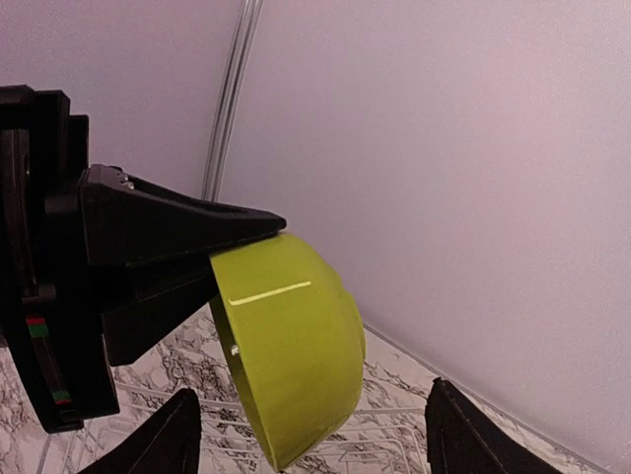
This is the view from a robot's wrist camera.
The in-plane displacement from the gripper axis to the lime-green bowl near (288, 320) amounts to 6 millimeters left and 23 millimeters up.
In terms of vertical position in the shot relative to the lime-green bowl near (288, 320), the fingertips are further down.
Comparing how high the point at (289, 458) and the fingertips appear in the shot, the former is lower.
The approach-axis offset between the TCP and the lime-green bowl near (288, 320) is 14 millimeters.
